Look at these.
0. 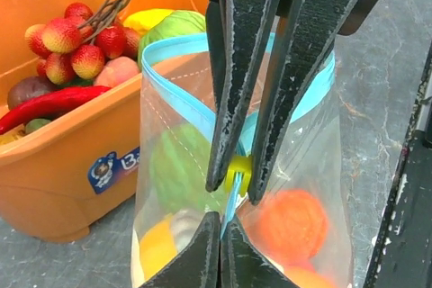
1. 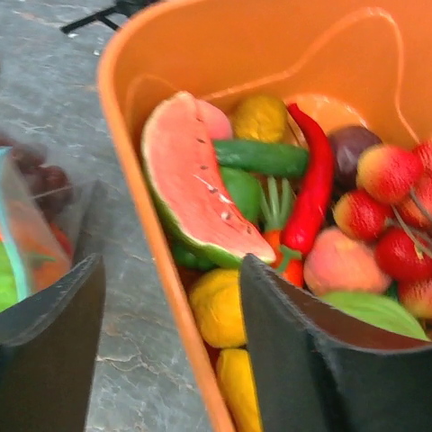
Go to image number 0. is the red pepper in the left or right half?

left

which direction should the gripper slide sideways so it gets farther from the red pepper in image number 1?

left

